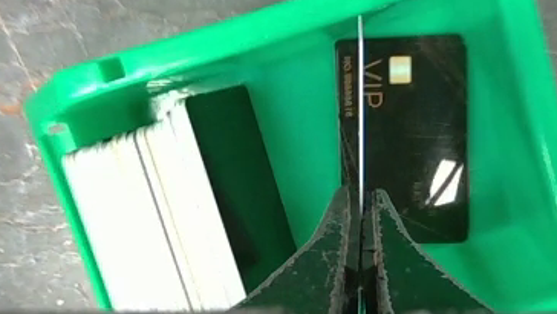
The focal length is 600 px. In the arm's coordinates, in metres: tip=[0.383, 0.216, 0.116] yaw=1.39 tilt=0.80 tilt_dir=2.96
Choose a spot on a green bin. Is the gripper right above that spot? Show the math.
Green bin: pixel (530, 253)
Where the gripper would land: (360, 152)
Offset right in the picture ≈ 0.063 m
Offset up in the picture ≈ -0.035 m
Picture right, in the arm's axes = (cos(yaw), sin(yaw)) = (cos(1.39), sin(1.39)) = (0.180, 0.984)
Picture up, in the arm's axes = (-sin(yaw), cos(yaw)) = (-0.984, 0.180)
Move = offset right · picture right + offset up · picture up = 0.063 · (0.180, 0.984) + (-0.035) · (-0.984, 0.180) = (0.046, 0.056) m
Target = tip + move = (0.383, 0.216) + (0.046, 0.056) = (0.429, 0.272) m
Distance to move = √(0.046² + 0.056²) = 0.072 m
Lined up (within 0.02 m)? 0.072 ≥ 0.02, so no
